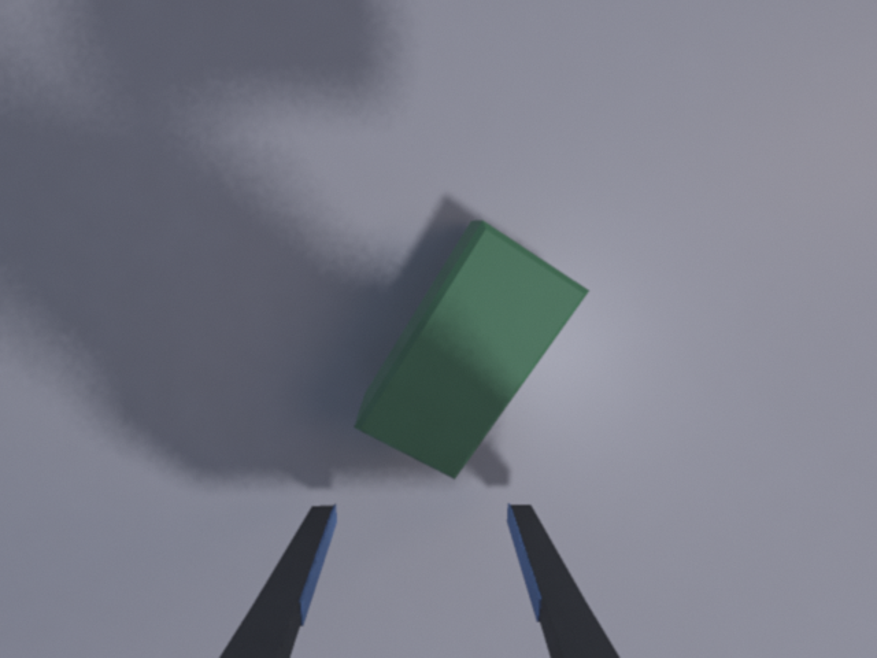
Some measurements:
Laterally, the block at pixel (467, 350) lies away from the gripper tips by 11mm to the right.
The up/down offset of the block at pixel (467, 350) from the tool axis, in the gripper's own frame, is 52mm up.
With respect to the gripper tips, the lateral displacement of pixel (826, 326) is 119mm to the right.
